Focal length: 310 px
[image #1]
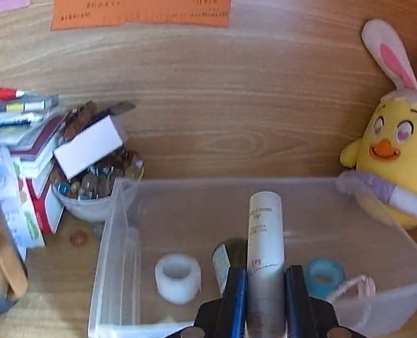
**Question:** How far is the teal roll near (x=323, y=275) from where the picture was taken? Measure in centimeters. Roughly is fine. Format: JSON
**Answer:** {"answer_cm": 26}

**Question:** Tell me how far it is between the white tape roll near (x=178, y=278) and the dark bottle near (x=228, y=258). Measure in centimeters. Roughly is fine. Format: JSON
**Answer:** {"answer_cm": 5}

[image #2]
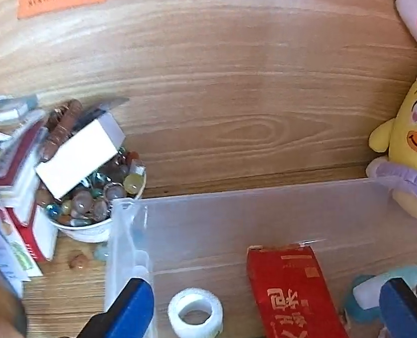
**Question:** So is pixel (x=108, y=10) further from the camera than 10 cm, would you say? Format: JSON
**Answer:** {"answer": true}

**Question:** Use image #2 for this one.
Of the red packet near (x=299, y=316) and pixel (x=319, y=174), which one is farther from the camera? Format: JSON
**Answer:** {"answer": "pixel (x=319, y=174)"}

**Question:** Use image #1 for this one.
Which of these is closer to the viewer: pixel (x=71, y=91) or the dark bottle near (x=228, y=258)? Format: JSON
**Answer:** {"answer": "dark bottle near (x=228, y=258)"}

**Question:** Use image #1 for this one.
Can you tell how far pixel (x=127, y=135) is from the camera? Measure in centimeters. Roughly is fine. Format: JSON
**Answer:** {"answer_cm": 38}

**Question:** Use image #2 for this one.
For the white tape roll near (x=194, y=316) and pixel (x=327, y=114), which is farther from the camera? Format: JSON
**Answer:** {"answer": "pixel (x=327, y=114)"}

